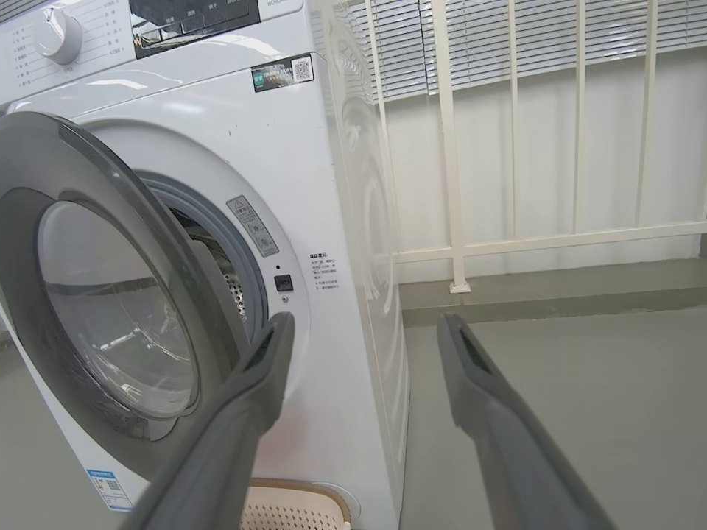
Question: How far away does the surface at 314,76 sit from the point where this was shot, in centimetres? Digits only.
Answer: 37.3

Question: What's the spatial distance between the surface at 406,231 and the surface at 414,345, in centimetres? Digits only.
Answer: 49.3

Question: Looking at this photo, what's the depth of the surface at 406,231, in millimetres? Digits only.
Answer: 1450

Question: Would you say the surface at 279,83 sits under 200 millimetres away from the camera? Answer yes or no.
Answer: No

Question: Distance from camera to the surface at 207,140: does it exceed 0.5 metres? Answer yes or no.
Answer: No

